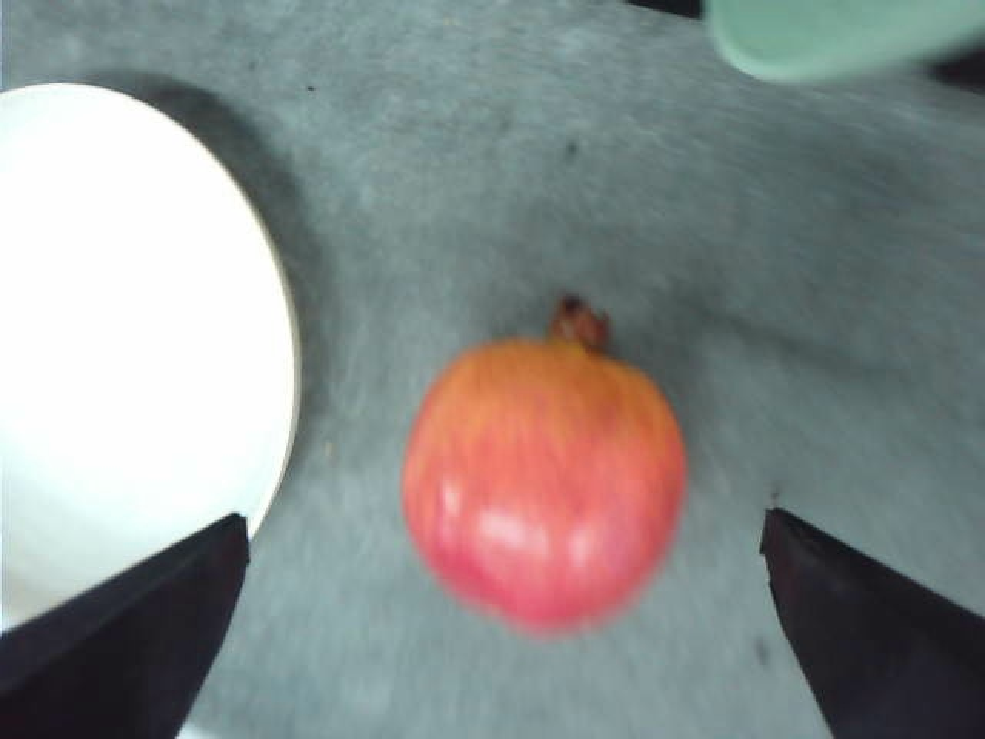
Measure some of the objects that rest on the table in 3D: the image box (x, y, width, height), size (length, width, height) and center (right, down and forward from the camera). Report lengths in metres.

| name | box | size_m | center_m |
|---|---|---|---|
| red pomegranate | [402, 297, 284, 337] | [0.071, 0.066, 0.074] | [0.018, 0.025, 0.194] |

